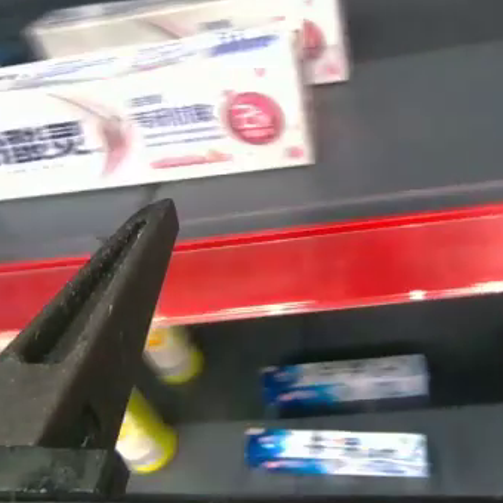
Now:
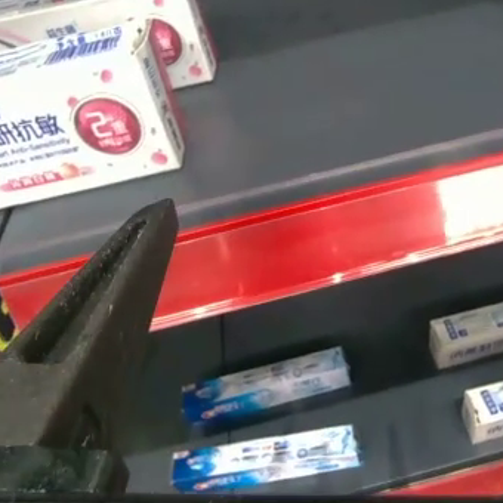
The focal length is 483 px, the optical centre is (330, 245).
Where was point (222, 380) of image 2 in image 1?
[302, 368]
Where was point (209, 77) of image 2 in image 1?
[345, 77]
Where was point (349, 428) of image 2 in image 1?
[421, 437]
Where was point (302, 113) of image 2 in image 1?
[434, 122]
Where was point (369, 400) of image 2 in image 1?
[445, 413]
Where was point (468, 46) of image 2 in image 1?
out of view
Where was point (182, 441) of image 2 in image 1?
[258, 418]
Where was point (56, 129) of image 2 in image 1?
[211, 116]
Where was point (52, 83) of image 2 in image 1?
[213, 75]
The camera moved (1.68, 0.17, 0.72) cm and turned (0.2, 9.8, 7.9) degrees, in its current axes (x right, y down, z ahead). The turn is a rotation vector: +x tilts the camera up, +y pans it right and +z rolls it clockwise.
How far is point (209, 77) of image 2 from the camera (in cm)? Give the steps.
Same point in image 1: (345, 77)
Lens distortion: small
With the camera's turn undone = (345, 77) rotated by (-0.2, -9.8, -7.9) degrees = (239, 82)
Disparity in x = 239 − 209 = 30 px
Pixels from centre = 239 − 330 = -91 px
Depth = (focal length × move right − pixels from centre × move ahead) ÷ disparity = (483 × 1.68 − (-91) × 0.72) ÷ 30 = (811.44 − (-65.52)) ÷ 30 = 876.96 ÷ 30 = 29.2 cm
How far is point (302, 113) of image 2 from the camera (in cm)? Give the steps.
Same point in image 1: (434, 122)
Lens distortion: small
With the camera's turn undone = (434, 122) rotated by (-0.2, -9.8, -7.9) degrees = (333, 119)
Disparity in x = 333 − 302 = 31 px
Pixels from centre = 333 − 330 = 3 px
Depth = (focal length × move right − pixels from centre × move ahead) ÷ disparity = (483 × 1.68 − 3 × 0.72) ÷ 31 = (811.44 − 2.16) ÷ 31 = 809.28 ÷ 31 = 26.1 cm
